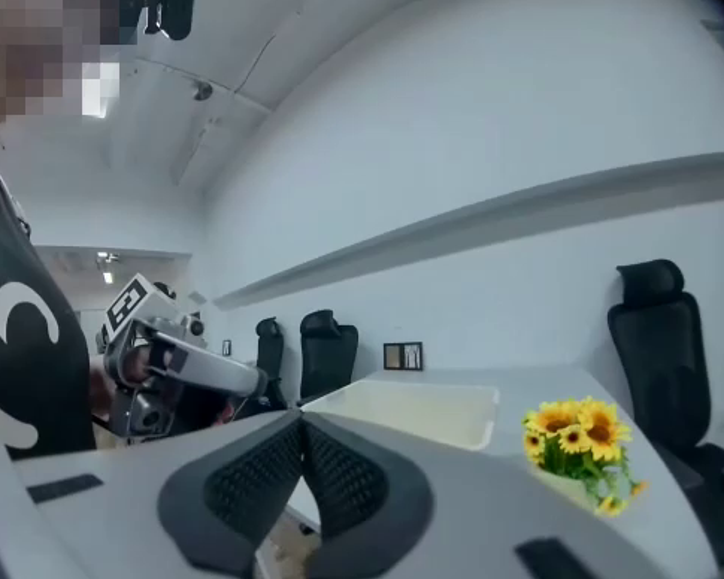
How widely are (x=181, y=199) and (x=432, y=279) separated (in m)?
2.927

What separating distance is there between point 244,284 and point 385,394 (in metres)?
1.740

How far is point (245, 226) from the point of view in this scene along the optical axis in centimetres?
183.6

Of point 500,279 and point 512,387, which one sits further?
point 500,279

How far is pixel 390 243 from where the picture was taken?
4.217 feet

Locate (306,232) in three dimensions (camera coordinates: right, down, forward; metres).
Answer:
(-0.352, -0.382, 1.428)

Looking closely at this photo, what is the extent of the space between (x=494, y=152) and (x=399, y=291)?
2.634 feet

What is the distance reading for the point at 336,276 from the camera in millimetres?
1490

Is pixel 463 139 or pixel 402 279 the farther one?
pixel 402 279

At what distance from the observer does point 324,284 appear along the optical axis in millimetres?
1541

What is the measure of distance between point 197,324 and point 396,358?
3.811 feet

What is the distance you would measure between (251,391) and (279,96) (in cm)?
230.4

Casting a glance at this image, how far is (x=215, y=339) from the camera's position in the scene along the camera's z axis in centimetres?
232.8

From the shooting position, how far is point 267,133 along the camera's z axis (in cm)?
167.8

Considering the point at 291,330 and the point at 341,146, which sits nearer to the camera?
the point at 341,146

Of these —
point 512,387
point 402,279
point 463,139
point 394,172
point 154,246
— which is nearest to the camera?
point 512,387

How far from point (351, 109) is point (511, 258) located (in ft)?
4.020

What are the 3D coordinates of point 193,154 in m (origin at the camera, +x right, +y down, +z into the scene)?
(-1.671, -1.475, 1.757)

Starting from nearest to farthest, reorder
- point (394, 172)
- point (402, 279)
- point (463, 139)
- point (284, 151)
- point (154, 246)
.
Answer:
point (463, 139), point (394, 172), point (402, 279), point (284, 151), point (154, 246)

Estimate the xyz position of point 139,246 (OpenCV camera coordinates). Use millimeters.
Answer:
(-2306, -511, 1663)

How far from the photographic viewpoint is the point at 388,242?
1.285 meters

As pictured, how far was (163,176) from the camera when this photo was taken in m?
1.940

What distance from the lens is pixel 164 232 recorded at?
1.928 m
